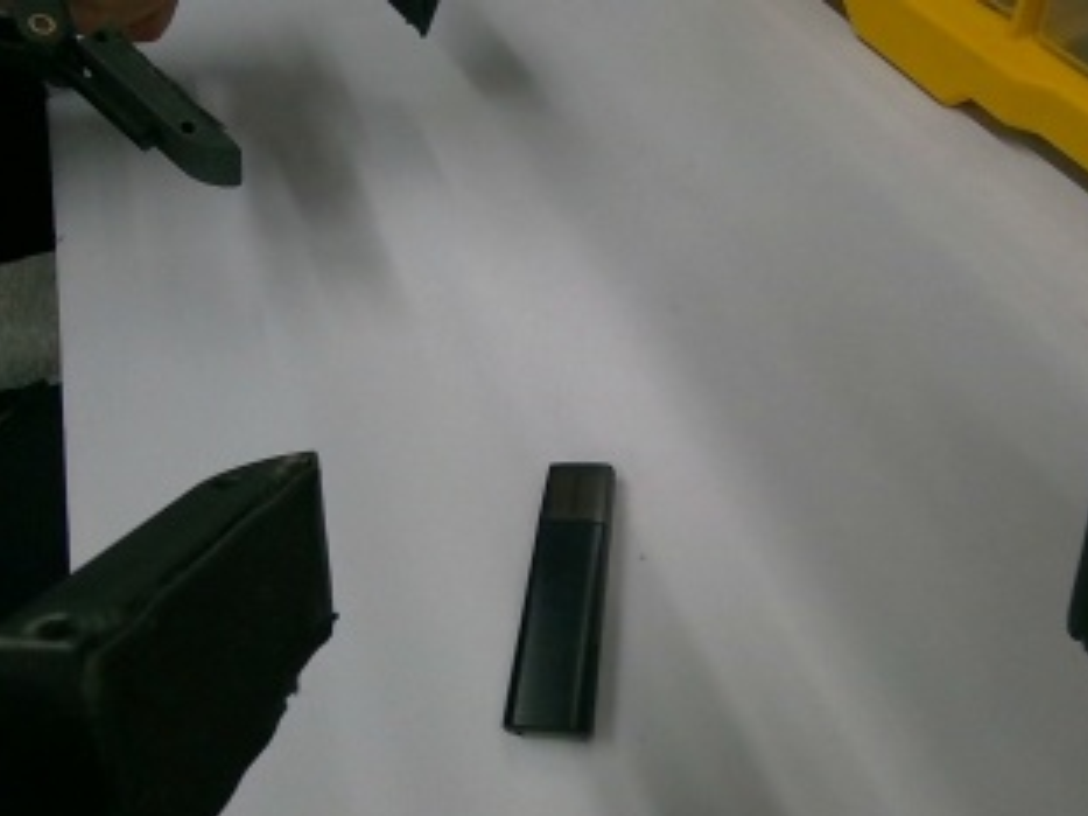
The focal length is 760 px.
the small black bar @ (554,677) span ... 60mm.
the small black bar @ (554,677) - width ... 17mm.
